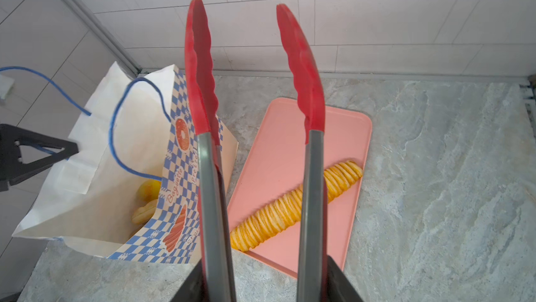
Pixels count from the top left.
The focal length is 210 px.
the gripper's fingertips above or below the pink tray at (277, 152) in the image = Below
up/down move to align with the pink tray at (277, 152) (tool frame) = Down by 7 inches
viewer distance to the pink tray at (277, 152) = 21 inches
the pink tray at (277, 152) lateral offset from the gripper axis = Right by 1 inch
